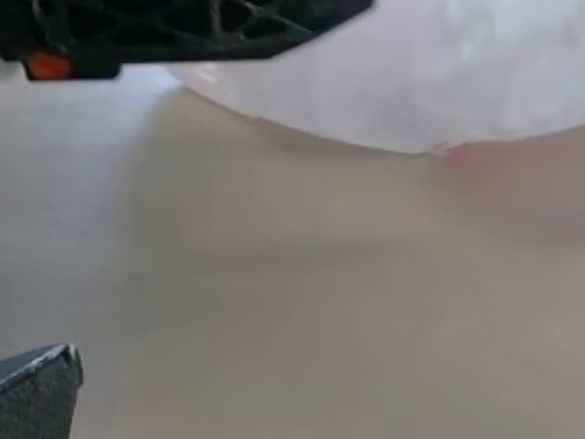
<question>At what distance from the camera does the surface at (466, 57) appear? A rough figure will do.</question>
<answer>Looks like 13in.</answer>
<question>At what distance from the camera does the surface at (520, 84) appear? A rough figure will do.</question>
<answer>Looks like 13in.</answer>
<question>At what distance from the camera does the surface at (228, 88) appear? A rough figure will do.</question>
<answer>Looks like 16in.</answer>
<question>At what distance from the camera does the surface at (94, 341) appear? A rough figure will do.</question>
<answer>Looks like 10in.</answer>
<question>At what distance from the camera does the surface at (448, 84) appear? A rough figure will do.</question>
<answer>Looks like 13in.</answer>
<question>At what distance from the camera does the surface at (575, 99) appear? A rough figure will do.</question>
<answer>Looks like 13in.</answer>
